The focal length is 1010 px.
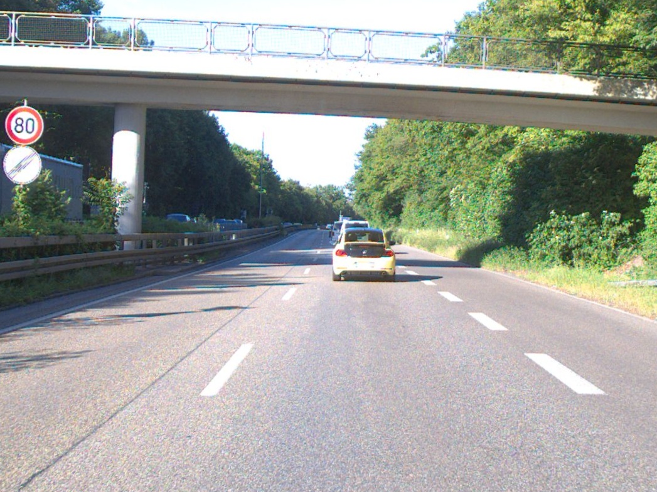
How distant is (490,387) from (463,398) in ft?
2.45

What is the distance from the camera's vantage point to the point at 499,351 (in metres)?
13.0

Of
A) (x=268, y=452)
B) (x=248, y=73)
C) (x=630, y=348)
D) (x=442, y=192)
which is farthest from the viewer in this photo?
(x=442, y=192)

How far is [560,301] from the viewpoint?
2181 centimetres

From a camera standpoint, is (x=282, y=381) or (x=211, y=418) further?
(x=282, y=381)

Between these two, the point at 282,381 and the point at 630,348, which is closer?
the point at 282,381

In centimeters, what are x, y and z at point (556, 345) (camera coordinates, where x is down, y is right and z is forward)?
(130, 313, 1381)

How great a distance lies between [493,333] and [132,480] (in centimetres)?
953

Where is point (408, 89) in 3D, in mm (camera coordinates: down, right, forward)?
(-4608, 2488, 31165)

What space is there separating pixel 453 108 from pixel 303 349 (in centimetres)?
2077

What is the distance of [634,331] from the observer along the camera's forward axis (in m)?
15.7

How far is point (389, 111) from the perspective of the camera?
1287 inches

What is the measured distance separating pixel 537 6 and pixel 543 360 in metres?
37.3

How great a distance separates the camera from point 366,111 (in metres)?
32.8

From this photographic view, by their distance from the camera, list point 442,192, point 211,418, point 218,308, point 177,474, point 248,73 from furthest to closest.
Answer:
1. point 442,192
2. point 248,73
3. point 218,308
4. point 211,418
5. point 177,474

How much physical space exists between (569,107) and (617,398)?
957 inches

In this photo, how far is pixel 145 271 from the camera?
31.6 m

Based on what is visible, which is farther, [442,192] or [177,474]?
[442,192]

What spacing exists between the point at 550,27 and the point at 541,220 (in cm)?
1393

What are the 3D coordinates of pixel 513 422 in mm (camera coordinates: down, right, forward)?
(1371, 1512, 8237)

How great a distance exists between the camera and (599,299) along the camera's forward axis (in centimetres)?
2241

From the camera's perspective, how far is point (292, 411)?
340 inches

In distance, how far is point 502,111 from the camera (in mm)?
32594
